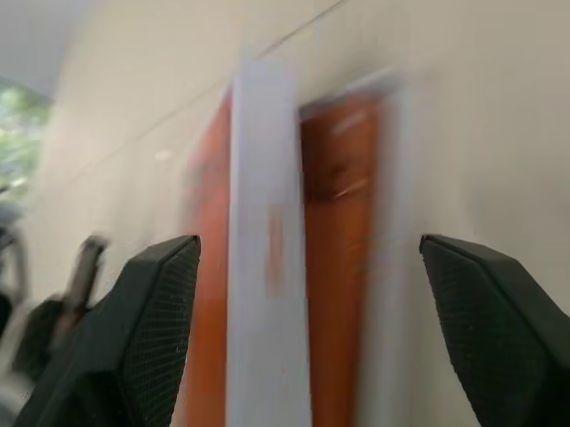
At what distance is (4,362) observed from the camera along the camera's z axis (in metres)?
0.205

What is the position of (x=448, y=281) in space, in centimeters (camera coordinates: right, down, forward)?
(3.6, 1.5, 8.8)

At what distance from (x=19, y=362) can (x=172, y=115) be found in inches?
9.52

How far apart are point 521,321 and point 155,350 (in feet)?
0.198

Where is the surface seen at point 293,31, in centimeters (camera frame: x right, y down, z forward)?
(0.6, -11.5, 24.9)

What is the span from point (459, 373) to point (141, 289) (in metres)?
0.066

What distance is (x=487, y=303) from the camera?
0.071 meters

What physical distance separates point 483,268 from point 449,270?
14 millimetres

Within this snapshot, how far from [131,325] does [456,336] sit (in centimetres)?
6.5

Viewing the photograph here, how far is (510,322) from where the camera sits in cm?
6.4

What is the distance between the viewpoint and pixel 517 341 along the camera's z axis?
6.3 cm

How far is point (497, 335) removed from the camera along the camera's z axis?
0.221 ft

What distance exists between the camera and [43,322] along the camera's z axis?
0.213 meters

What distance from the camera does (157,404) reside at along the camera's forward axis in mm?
66

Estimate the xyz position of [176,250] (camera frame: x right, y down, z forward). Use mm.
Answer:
(-23, 8, 84)

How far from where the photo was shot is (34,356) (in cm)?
20.7

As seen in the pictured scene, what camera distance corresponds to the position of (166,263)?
75mm
